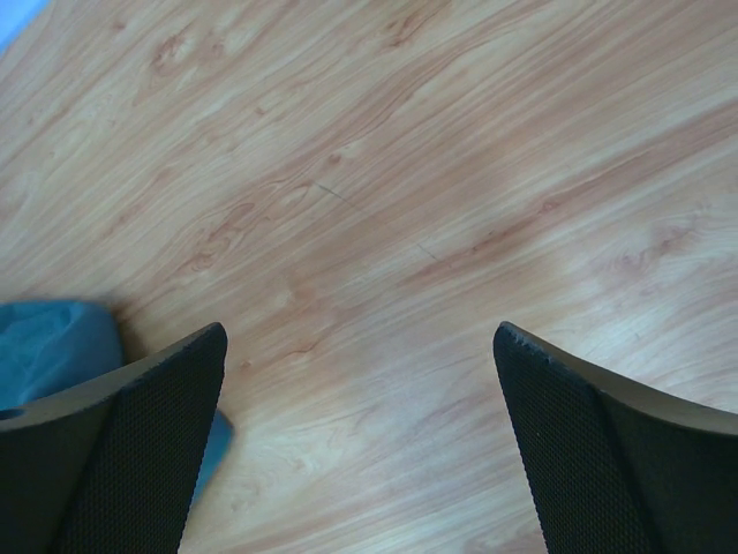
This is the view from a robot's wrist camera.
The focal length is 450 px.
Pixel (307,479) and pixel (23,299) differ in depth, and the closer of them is pixel (307,479).
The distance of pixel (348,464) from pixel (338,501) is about 3 cm.
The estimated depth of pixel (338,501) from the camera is 34 cm.
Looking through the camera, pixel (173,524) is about 11 cm away.
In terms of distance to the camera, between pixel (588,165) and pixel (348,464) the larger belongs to pixel (348,464).
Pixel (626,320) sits 27 cm from the camera.
